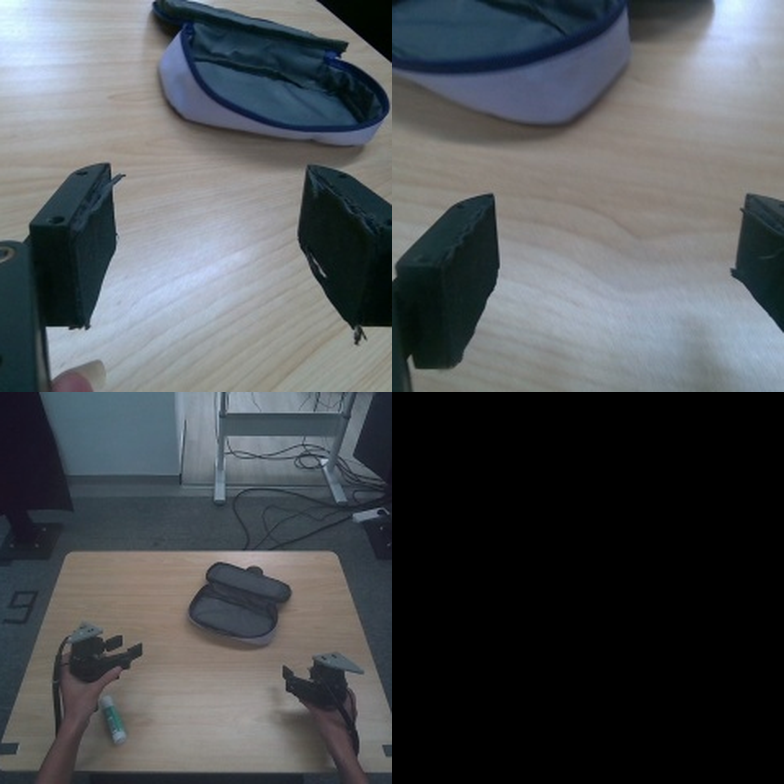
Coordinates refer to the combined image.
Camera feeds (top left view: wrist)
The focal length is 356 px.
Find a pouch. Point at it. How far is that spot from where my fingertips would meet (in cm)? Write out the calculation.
Where the fingertips would meet: at (217, 202), depth: about 11.2 cm
Pouch: at (273, 87), depth: about 36.6 cm
Forward = object depth - fingertip depth = 36.6 - 11.2 = 25.4 cm
Right of the fingertips: about 8.0 cm
Down from the fingertips: about -11.5 cm
Straight-line distance = sqrt(forward^2 + right^2 + down^2) = sqrt(25.4^2 + 8.0^2 + (-11.5)^2) = 29.0 cm
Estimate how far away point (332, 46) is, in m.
0.39
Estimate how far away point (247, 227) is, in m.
0.25
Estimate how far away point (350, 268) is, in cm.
8.3
